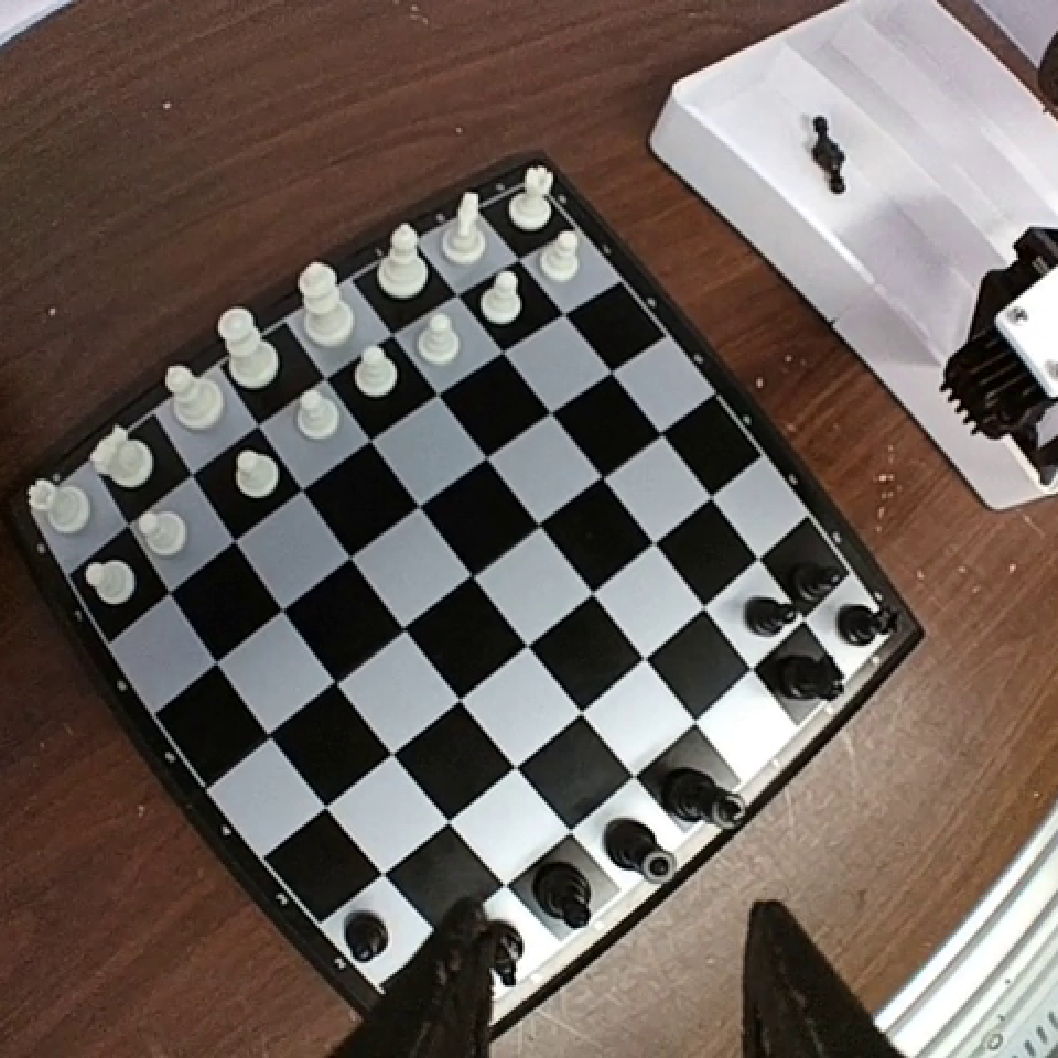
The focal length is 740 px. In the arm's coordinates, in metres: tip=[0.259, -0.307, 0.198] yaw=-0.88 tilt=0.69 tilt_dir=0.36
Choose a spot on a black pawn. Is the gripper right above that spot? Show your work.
Black pawn: at (560, 887)
Going straight down, the gripper lands at: (499, 798)
Offset right in the image: about 0.021 m
Offset up in the image: about -0.031 m
Image right, in the arm's axes = (cos(yaw), sin(yaw)) = (cos(-0.88), sin(-0.88)) = (0.637, -0.771)
Image up, in the arm's axes = (-sin(yaw), cos(yaw)) = (0.771, 0.637)
Move = offset right * image right + offset up * image up = 0.021 * (0.637, -0.771) + (-0.031) * (0.771, 0.637) = (-0.011, -0.036) m
Target = tip + move = (0.259, -0.307) + (-0.011, -0.036) = (0.248, -0.343) m
Length of the move = sqrt((-0.011)^2 + (-0.036)^2) = 0.038 m
Lined up (within 0.02 m)? 0.038 >= 0.02, so no
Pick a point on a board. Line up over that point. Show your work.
Board: at (419, 666)
Going straight down, the gripper lands at: (499, 798)
Offset right in the image: about -0.030 m
Offset up in the image: about 0.047 m
Image right, in the arm's axes = (cos(yaw), sin(yaw)) = (cos(-0.88), sin(-0.88)) = (0.637, -0.771)
Image up, in the arm's axes = (-sin(yaw), cos(yaw)) = (0.771, 0.637)
Move = offset right * image right + offset up * image up = -0.030 * (0.637, -0.771) + 0.047 * (0.771, 0.637) = (0.017, 0.053) m
Target = tip + move = (0.259, -0.307) + (0.017, 0.053) = (0.276, -0.254) m
Length of the move = sqrt(0.017^2 + 0.053^2) = 0.056 m
Lined up before moving (within 0.02 m)? 0.056 >= 0.02, so no
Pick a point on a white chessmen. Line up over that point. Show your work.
White chessmen: at (325, 309)
Going straight down, the gripper lands at: (499, 798)
Offset right in the image: about -0.073 m
Offset up in the image: about 0.169 m
Image right, in the arm's axes = (cos(yaw), sin(yaw)) = (cos(-0.88), sin(-0.88)) = (0.637, -0.771)
Image up, in the arm's axes = (-sin(yaw), cos(yaw)) = (0.771, 0.637)
Move = offset right * image right + offset up * image up = -0.073 * (0.637, -0.771) + 0.169 * (0.771, 0.637) = (0.084, 0.164) m
Target = tip + move = (0.259, -0.307) + (0.084, 0.164) = (0.343, -0.143) m
Length of the move = sqrt(0.084^2 + 0.164^2) = 0.184 m
Lined up before moving (within 0.02 m)? 0.184 >= 0.02, so no
